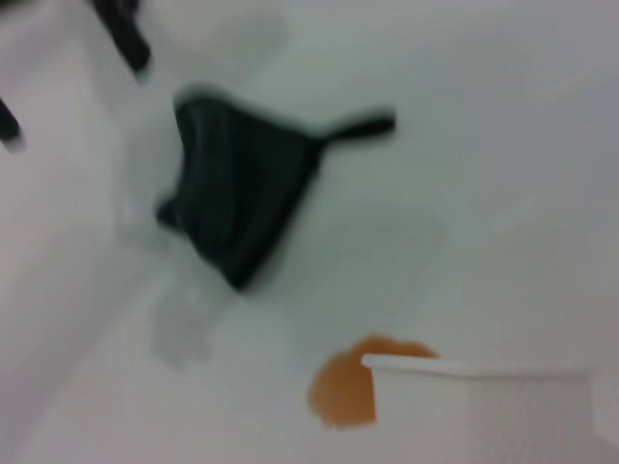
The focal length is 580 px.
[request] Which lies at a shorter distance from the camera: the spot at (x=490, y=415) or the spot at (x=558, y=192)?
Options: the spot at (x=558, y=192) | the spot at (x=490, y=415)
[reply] the spot at (x=490, y=415)
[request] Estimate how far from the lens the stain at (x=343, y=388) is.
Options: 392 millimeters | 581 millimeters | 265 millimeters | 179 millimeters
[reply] 265 millimeters
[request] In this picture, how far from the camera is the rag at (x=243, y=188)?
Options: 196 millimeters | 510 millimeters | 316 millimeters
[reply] 316 millimeters
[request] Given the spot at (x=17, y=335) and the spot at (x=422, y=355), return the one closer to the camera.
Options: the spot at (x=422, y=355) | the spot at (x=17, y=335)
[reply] the spot at (x=422, y=355)
